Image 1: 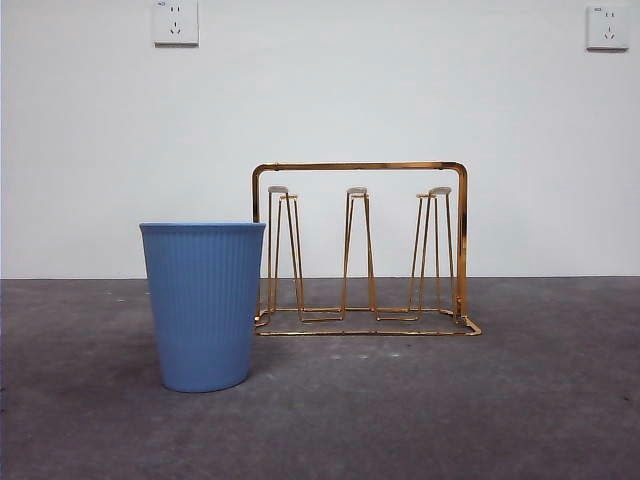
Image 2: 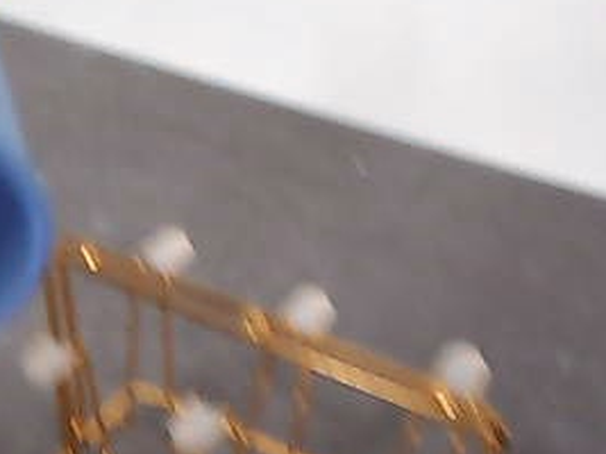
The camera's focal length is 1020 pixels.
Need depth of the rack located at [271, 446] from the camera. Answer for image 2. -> 60.9cm
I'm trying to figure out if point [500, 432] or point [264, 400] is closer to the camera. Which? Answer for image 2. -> point [500, 432]
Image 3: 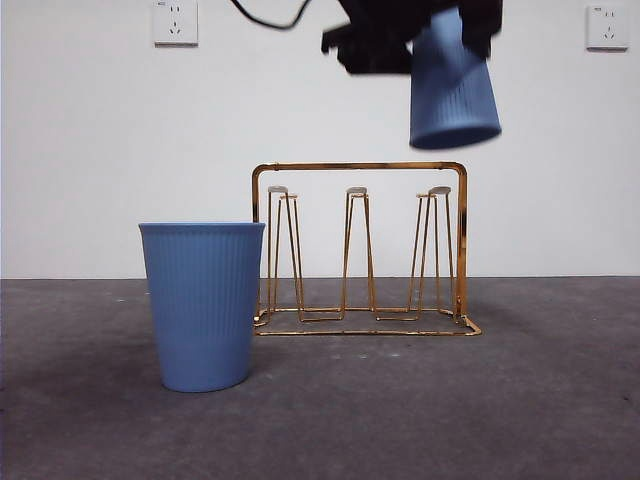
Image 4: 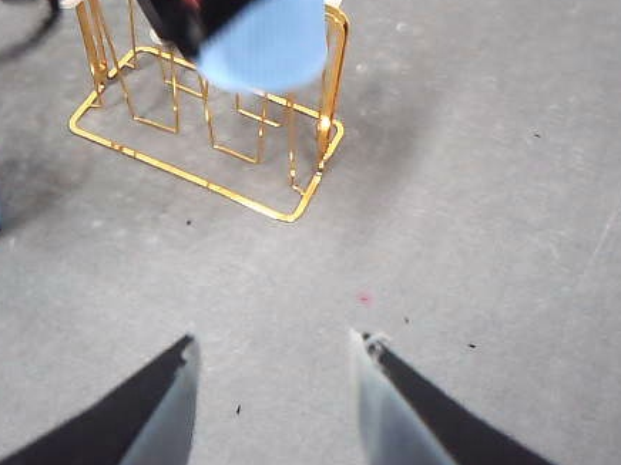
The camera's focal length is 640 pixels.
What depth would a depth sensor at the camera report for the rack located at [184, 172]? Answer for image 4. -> 55.6cm
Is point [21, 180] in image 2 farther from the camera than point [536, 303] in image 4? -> nope
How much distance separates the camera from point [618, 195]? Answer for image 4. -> 59.8cm
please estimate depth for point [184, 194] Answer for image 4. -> 54.6cm
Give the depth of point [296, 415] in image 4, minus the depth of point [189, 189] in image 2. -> -34.1cm
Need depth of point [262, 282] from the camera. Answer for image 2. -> 72.3cm
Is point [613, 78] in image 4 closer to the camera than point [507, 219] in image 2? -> yep
